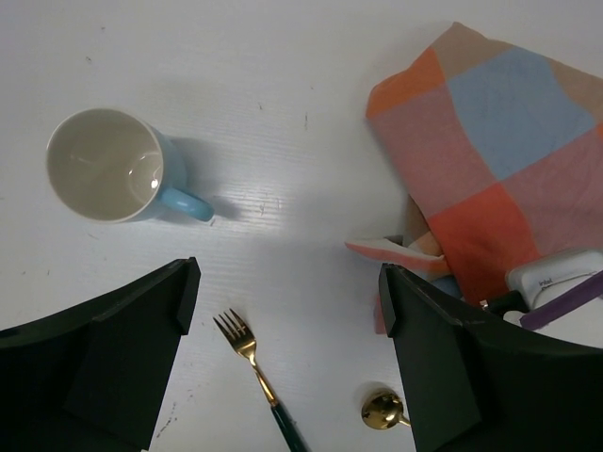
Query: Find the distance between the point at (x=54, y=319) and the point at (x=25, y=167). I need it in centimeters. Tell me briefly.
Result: Around 33.8 centimeters, point to point.
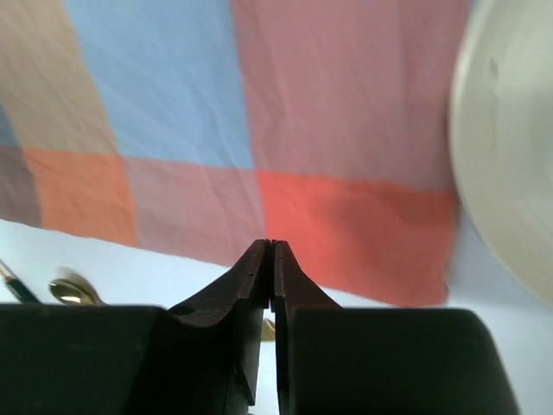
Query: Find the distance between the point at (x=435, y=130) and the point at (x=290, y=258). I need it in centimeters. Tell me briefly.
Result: Around 8.6 centimeters, point to point.
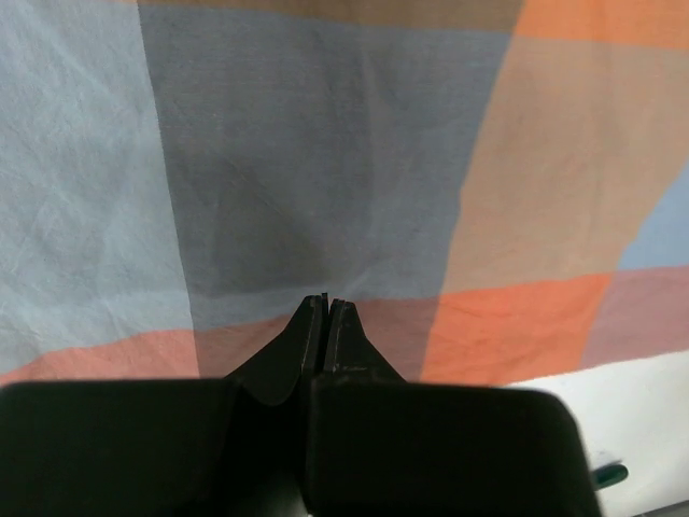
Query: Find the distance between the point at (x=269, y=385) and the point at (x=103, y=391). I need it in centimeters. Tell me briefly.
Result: Around 4.3 centimeters, point to point.
